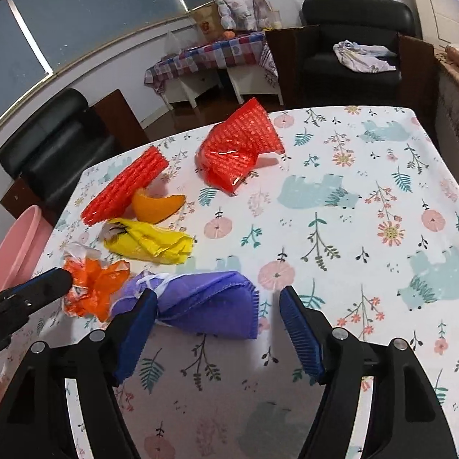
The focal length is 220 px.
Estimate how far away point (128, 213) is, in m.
0.214
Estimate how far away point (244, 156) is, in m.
0.185
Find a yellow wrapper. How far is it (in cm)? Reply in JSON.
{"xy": [153, 243], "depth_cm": 15.2}
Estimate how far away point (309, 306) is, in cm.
11.4
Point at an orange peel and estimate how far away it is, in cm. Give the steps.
Position in the image: (157, 206)
Edge pixels: (130, 203), (178, 211)
Apparent size = sqrt((178 - 130)^2 + (211 - 203)^2) = 49 px
Physical size: about 4.4 cm
Distance = focal length * physical size / apparent size = 220 * 4.4 / 49 = 19.8 cm
